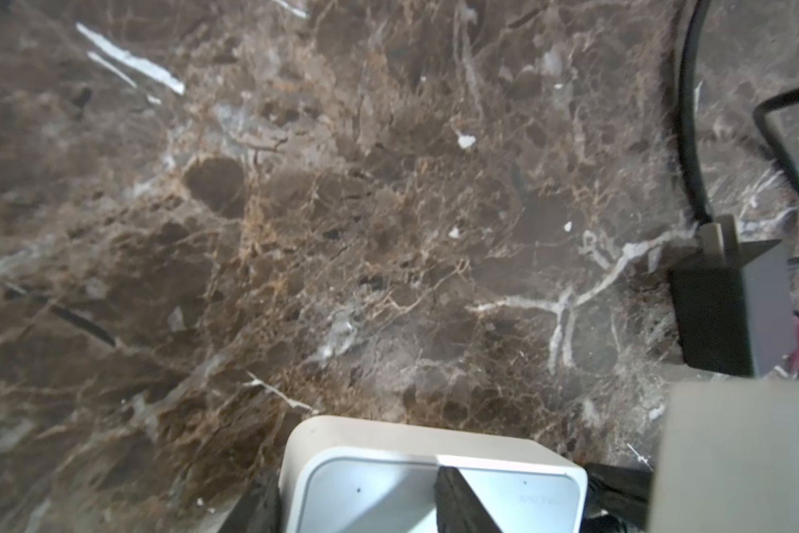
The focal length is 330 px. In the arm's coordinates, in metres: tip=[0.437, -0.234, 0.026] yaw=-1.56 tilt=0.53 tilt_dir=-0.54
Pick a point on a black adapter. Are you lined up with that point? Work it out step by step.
Black adapter: at (729, 286)
Where the gripper would land: (352, 490)
Offset right in the image ≈ 0.164 m
Offset up in the image ≈ 0.054 m
Image right, in the arm's axes = (cos(yaw), sin(yaw)) = (cos(-1.56), sin(-1.56)) = (0.011, -1.000)
Image up, in the arm's axes = (-sin(yaw), cos(yaw)) = (1.000, 0.011)
Move = offset right * image right + offset up * image up = 0.164 * (0.011, -1.000) + 0.054 * (1.000, 0.011) = (0.056, -0.163) m
Goal = tip + move = (0.437, -0.234) + (0.056, -0.163) = (0.493, -0.397) m
Length of the move = sqrt(0.056^2 + (-0.163)^2) = 0.172 m
Lined up (within 0.02 m)? 0.172 >= 0.02, so no
